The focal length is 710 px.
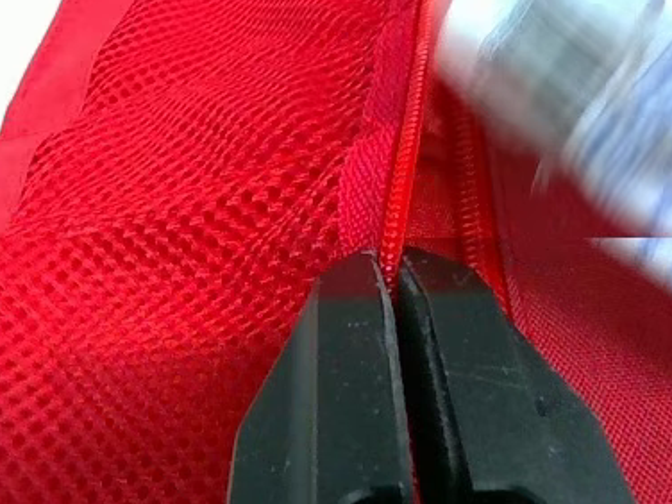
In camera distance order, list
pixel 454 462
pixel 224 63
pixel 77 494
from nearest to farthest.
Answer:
pixel 454 462
pixel 77 494
pixel 224 63

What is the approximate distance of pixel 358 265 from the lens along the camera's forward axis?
8.5 centimetres

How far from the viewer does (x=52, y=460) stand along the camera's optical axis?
105 mm

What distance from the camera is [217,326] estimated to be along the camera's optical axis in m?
0.109

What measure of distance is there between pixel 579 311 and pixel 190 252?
6.3cm

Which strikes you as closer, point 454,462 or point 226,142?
point 454,462

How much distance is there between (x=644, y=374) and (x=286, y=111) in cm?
7.3

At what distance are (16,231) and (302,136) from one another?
5.8cm

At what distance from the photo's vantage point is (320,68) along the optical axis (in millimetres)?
132

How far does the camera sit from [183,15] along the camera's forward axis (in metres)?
0.160

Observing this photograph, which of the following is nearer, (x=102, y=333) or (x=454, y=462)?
(x=454, y=462)

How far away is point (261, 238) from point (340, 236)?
14 millimetres

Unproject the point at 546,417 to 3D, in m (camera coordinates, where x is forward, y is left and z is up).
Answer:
(0.065, -0.019, -0.015)

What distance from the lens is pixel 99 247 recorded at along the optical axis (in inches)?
4.82

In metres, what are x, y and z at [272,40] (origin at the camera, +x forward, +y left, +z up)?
(0.146, 0.013, 0.045)

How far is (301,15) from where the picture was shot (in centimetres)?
14.8

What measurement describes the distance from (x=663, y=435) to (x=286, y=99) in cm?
8.4

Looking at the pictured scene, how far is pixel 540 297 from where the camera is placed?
0.361 ft

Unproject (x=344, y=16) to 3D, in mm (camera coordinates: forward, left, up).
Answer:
(142, -2, 48)

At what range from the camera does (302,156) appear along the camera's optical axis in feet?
0.385

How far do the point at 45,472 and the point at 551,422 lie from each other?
77 mm

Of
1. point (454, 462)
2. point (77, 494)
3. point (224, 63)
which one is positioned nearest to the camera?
point (454, 462)

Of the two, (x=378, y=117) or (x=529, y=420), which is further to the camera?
(x=378, y=117)
